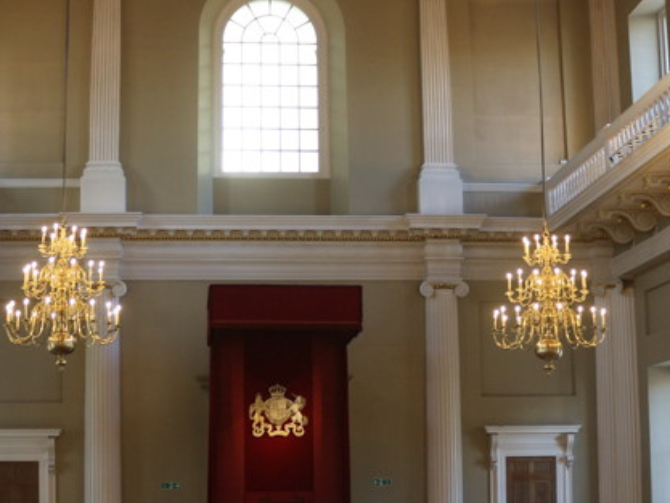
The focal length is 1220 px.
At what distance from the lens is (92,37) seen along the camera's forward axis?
70.8 ft

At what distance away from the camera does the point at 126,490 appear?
800 inches

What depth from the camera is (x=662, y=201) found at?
61.3 feet

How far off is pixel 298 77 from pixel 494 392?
6727 millimetres

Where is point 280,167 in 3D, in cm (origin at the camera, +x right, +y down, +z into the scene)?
(-100, -151, 2239)

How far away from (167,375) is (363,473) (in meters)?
3.76

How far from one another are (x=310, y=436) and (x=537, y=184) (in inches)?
247

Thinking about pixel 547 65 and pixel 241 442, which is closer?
pixel 241 442

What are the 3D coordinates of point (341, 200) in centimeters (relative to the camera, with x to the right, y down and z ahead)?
(11, -90, 2182)

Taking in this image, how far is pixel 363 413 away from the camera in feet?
69.1

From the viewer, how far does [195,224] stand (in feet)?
68.9

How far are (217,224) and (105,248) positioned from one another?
76.7 inches

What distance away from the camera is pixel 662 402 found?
20569mm

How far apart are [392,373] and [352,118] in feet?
15.1

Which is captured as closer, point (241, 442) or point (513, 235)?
point (241, 442)

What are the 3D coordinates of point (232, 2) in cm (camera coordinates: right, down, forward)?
(-186, -448, 2244)

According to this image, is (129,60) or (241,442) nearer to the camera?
(241,442)

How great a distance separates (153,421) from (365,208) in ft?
17.2

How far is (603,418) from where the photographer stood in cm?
2117

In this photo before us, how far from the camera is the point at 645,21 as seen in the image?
70.4 ft

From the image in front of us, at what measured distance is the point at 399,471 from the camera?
20956mm
